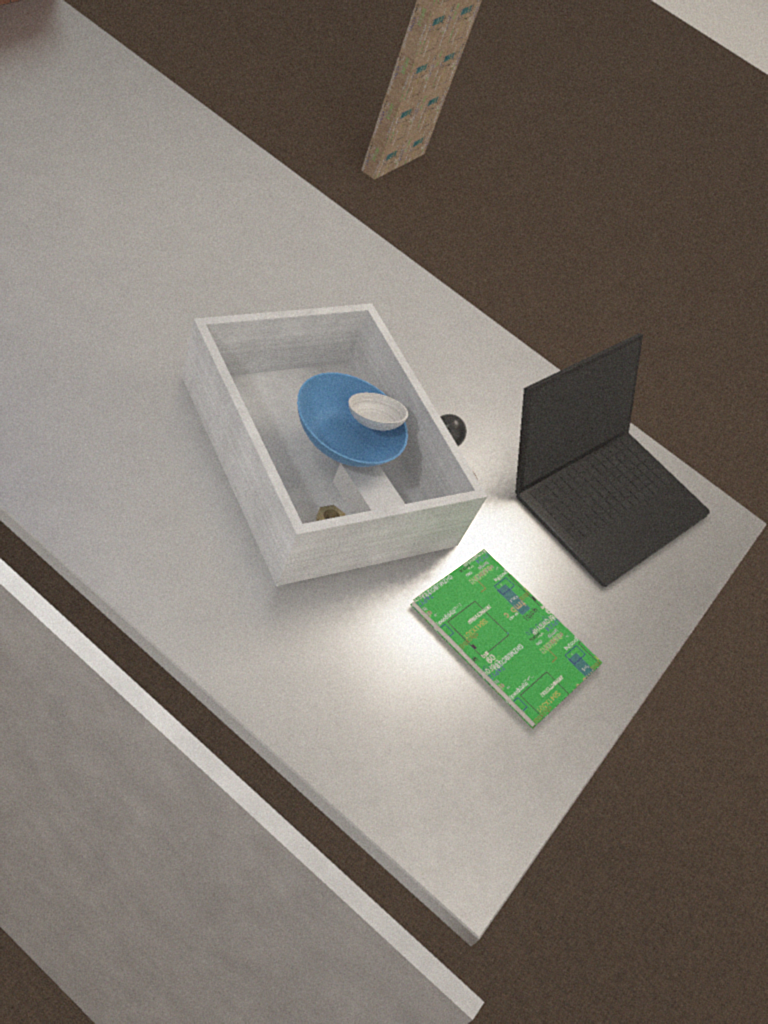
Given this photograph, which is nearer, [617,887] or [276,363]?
[276,363]

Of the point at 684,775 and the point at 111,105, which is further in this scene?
the point at 684,775

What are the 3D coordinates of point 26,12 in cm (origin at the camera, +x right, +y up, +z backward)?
(-71.7, 100.2, -212.9)

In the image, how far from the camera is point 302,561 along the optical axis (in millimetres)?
1426

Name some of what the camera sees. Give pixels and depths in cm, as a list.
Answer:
- laptop [598,467]: 177.6 cm

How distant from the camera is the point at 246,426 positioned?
1.450m

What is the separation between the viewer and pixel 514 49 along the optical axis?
451.2cm

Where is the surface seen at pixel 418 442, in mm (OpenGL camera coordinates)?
(53, 106, -1617)

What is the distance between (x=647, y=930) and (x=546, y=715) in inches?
39.18

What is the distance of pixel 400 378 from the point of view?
1.631 m

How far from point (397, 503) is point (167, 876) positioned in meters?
0.602

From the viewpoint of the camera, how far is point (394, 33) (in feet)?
14.039

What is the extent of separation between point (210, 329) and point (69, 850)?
2.460 feet

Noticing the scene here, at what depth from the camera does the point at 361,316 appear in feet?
5.535

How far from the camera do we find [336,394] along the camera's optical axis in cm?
160.9

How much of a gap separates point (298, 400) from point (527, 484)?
1.328ft

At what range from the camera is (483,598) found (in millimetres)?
1528
